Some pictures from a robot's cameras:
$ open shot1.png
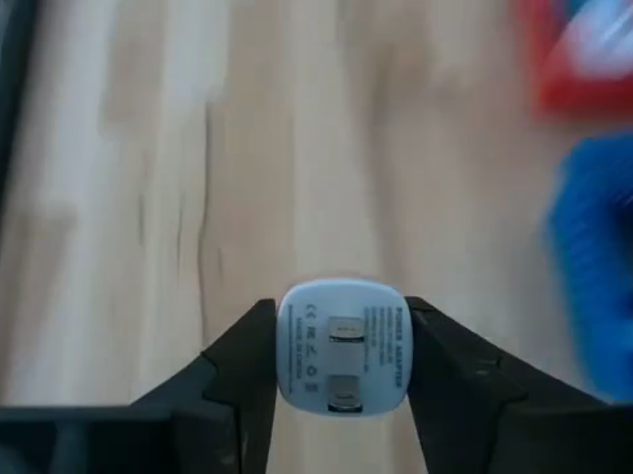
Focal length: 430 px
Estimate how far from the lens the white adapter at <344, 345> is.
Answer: 89 millimeters or so.
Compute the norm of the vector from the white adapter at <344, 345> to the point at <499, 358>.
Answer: I'd say 30 millimeters.
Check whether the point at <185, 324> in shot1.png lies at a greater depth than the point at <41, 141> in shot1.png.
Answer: Nope
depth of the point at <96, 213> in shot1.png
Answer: Approximately 248 millimeters.
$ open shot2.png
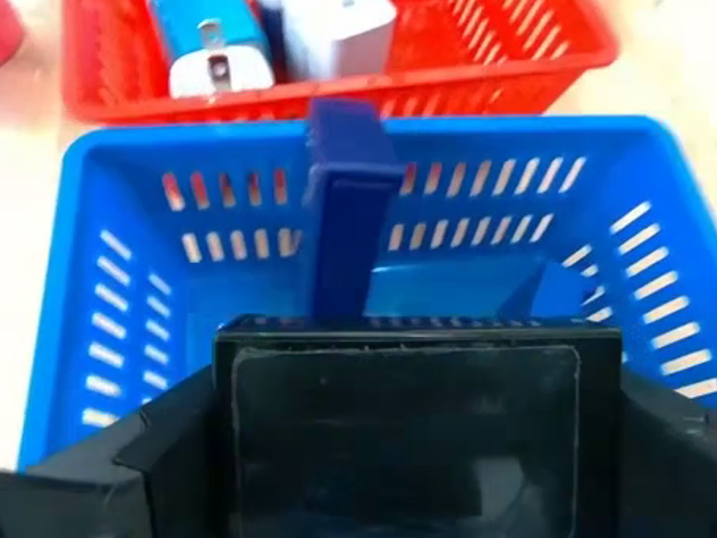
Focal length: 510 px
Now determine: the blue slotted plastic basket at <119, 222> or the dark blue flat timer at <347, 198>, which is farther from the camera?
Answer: The blue slotted plastic basket is the more distant one.
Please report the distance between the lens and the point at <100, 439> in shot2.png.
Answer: Looks like 64 millimeters.
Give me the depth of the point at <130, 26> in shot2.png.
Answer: Approximately 178 millimeters.
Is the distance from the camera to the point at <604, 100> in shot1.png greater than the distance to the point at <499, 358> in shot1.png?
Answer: Yep
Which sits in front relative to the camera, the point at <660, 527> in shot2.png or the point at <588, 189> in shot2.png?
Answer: The point at <660, 527> in shot2.png, it seems.
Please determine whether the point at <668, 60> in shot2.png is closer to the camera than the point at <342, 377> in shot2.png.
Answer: Nope
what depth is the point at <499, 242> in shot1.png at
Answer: Close to 226 millimeters.
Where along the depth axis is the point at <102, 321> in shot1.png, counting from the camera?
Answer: Maybe 229 millimeters.
